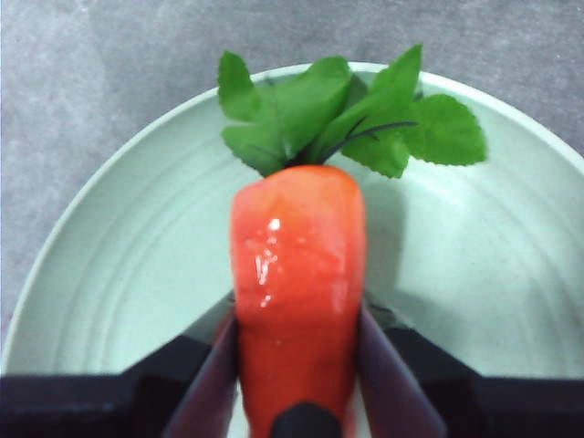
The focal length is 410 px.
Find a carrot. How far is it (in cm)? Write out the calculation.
Location: (298, 244)
Edge pixels: (295, 167), (304, 401)
Apparent span = sqrt((304 - 295)**2 + (401 - 167)**2) = 234 px
Real span ~ 6.0 cm
Depth = focal length * real span / apparent span = 410 * 6.0 / 234 = 10.5 cm
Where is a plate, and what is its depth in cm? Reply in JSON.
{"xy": [477, 245], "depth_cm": 13.5}
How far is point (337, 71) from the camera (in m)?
0.130
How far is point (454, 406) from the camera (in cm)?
6.7
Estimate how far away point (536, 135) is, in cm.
12.0
